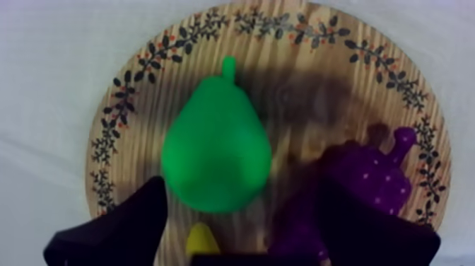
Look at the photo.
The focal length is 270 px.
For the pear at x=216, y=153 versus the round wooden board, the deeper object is the round wooden board.
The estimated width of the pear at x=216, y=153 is 6 cm.
